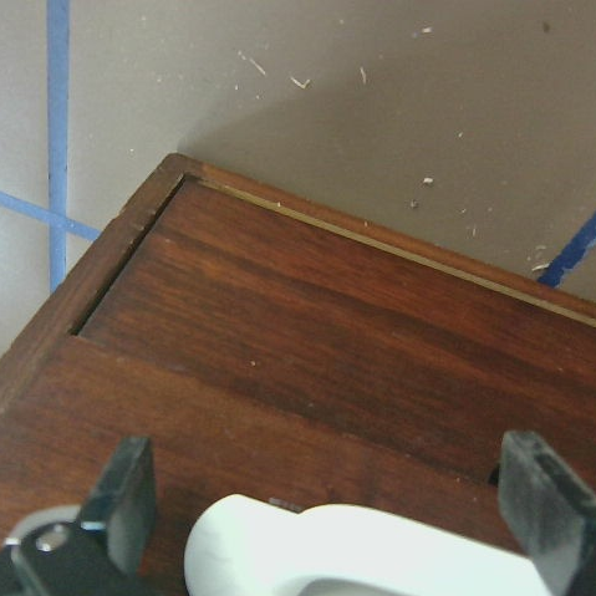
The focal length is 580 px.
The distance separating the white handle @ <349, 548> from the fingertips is four centimetres.
